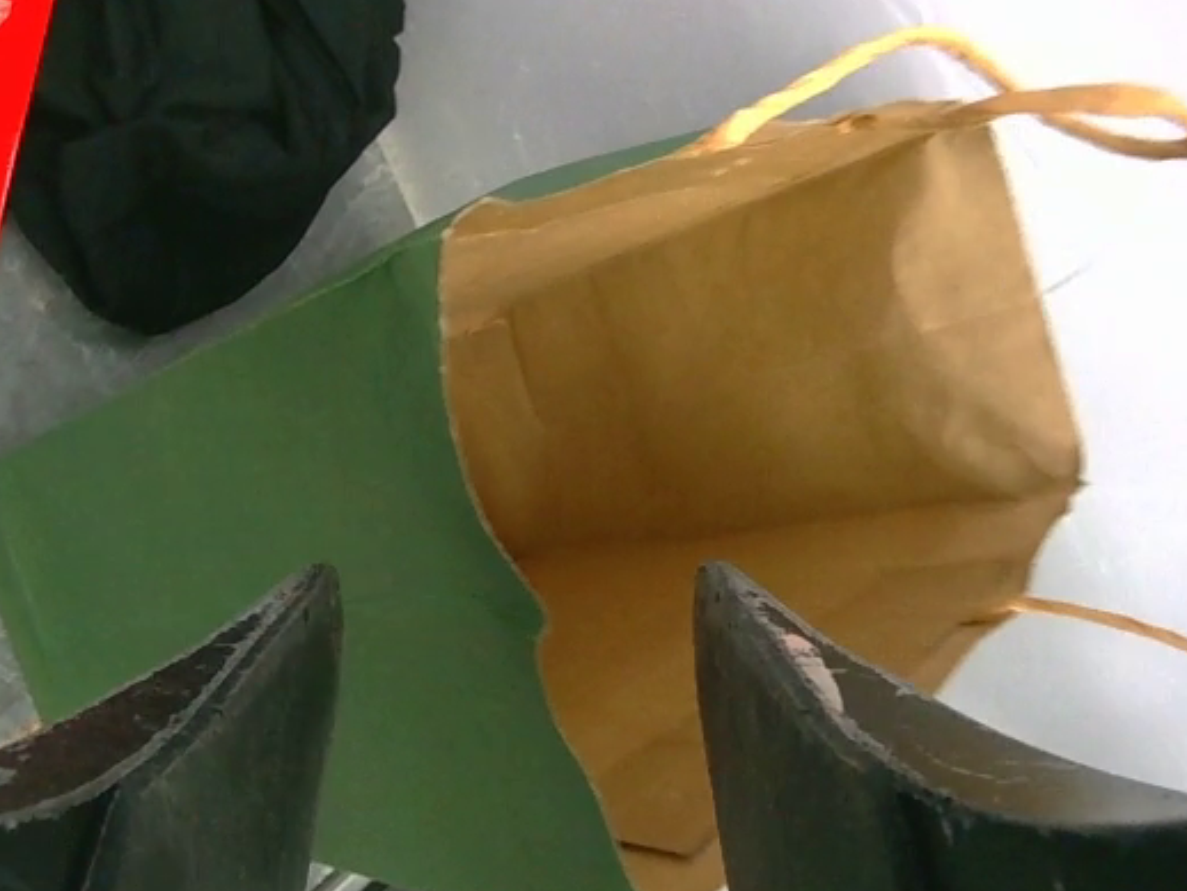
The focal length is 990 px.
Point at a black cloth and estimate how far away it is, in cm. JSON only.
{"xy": [216, 72], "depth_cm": 36.0}
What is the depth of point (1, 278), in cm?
34.4
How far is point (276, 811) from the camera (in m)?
0.109
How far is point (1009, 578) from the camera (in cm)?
25.3
